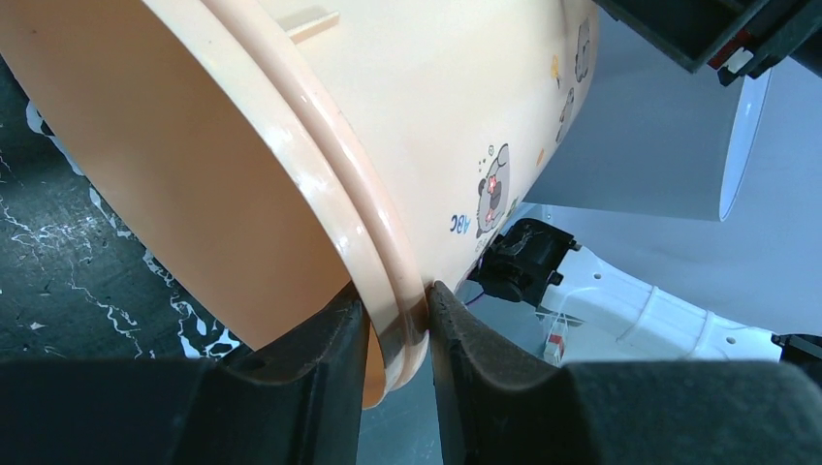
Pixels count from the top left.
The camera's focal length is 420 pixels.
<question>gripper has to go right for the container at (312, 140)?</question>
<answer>nope</answer>
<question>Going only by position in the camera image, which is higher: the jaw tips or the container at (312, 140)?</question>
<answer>the container at (312, 140)</answer>
